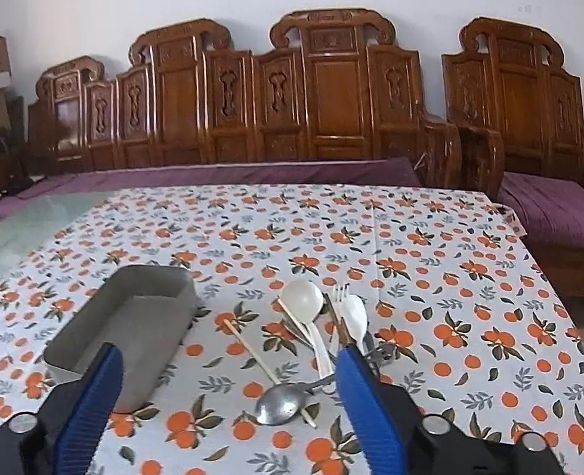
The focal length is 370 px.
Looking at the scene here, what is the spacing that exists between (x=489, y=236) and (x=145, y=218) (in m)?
0.724

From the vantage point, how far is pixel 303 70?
143.3cm

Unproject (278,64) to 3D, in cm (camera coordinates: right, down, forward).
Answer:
(-3.3, -73.6, 144.6)

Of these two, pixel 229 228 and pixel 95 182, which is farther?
pixel 95 182

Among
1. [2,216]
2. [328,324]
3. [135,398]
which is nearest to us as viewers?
[135,398]

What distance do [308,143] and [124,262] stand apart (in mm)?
1059

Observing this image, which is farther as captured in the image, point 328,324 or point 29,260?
point 29,260

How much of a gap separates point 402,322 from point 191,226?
46.4cm

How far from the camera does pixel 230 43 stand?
1.469 meters

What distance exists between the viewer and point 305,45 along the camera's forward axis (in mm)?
1403

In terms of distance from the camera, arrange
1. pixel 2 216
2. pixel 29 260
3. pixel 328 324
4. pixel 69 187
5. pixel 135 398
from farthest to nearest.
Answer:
pixel 69 187 > pixel 2 216 > pixel 29 260 > pixel 328 324 > pixel 135 398

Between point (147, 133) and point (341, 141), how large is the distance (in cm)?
90.7

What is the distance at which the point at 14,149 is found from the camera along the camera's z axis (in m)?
1.616

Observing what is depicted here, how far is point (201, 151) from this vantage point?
158.6 cm

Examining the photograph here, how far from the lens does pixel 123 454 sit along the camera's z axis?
275mm

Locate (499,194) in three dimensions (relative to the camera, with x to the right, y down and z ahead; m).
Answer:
(0.655, -0.138, 1.015)

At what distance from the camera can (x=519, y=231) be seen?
0.837 meters

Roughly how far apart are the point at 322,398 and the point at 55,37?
224.3 cm

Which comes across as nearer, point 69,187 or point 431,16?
point 431,16

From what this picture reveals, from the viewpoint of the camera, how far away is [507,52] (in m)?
1.225

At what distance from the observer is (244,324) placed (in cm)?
45.3

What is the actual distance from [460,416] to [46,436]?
360mm

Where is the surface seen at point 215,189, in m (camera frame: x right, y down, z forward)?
(-0.195, -0.124, 0.923)
